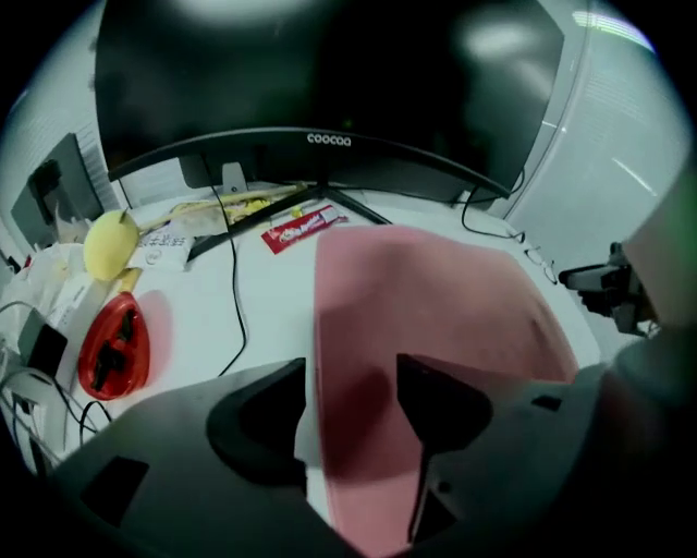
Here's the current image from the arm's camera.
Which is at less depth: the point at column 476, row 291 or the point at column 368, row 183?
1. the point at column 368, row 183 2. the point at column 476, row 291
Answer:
2. the point at column 476, row 291
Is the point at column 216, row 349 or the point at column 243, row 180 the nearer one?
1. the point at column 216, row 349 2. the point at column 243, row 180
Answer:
1. the point at column 216, row 349
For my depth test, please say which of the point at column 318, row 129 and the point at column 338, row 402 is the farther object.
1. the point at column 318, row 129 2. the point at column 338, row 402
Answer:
1. the point at column 318, row 129
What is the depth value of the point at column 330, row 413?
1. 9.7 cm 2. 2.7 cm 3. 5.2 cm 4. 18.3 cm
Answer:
1. 9.7 cm
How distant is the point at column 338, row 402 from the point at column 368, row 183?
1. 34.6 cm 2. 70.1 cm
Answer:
1. 34.6 cm
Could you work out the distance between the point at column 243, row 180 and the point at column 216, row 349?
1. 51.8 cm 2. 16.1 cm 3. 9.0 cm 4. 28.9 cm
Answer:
4. 28.9 cm
